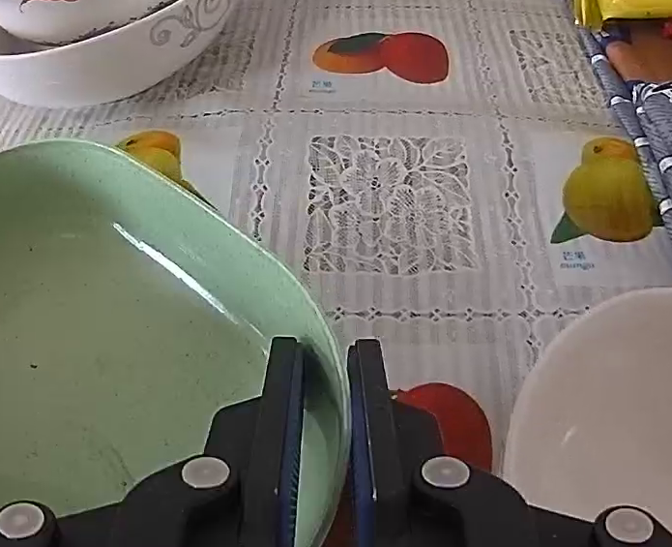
With the white bowl seen at (671, 418) set to zero depth, pixel (386, 316) sits at 2.0 inches.
Pixel (194, 18) sits 11.5 inches from the camera.
For pixel (151, 357) versus pixel (412, 336), closer to the camera is pixel (151, 357).
